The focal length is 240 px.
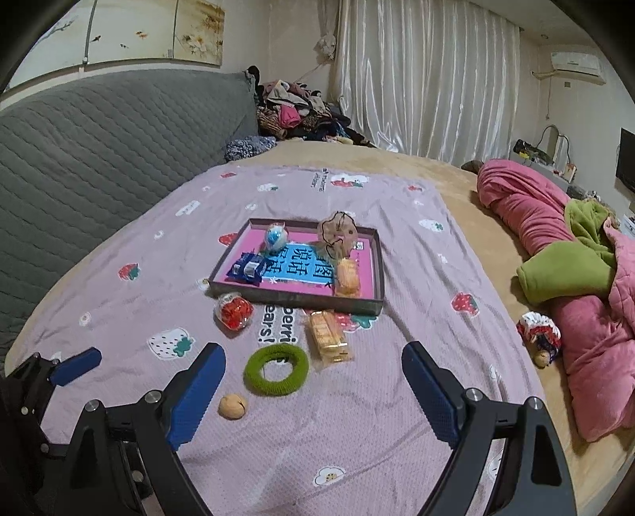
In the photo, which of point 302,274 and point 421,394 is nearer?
point 421,394

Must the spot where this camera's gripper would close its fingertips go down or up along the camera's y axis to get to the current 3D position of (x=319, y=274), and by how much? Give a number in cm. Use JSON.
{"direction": "up", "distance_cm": 4.3}

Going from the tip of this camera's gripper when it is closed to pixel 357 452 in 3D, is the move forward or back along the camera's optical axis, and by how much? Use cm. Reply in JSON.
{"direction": "forward", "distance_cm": 9.1}

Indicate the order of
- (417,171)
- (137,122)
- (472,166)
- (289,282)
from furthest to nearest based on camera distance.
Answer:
(472,166) → (417,171) → (137,122) → (289,282)

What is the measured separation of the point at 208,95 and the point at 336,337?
4.569ft

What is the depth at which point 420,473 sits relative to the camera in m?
0.19

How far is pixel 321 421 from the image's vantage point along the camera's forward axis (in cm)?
24.9

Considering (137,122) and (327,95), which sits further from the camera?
(327,95)

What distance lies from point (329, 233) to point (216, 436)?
1.371ft

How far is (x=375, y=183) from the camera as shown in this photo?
845 mm

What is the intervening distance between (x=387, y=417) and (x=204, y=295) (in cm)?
35.6

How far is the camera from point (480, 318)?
37.1cm

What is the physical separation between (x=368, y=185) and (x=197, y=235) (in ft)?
1.98

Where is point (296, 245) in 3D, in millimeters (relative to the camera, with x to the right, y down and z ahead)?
(-41, -70, 533)

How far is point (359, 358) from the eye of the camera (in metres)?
0.32

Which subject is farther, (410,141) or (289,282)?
(410,141)

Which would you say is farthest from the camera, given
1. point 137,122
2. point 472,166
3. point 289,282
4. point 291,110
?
point 291,110

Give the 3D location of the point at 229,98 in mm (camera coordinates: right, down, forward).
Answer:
(-535, -1117, 1148)

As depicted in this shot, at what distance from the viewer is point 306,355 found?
30.4 cm

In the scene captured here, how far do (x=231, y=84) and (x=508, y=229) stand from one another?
1742 mm

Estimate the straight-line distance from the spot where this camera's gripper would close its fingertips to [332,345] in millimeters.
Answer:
185

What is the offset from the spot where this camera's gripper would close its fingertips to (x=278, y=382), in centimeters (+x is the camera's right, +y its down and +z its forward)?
(-4.5, 9.0, 14.5)

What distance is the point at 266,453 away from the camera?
21.3cm

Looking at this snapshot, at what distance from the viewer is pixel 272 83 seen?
163.8 cm

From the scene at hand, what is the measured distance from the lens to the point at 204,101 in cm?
93.3

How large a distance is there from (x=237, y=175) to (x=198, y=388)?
0.95m

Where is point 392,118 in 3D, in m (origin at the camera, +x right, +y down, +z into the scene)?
(0.804, -1.664, 2.060)
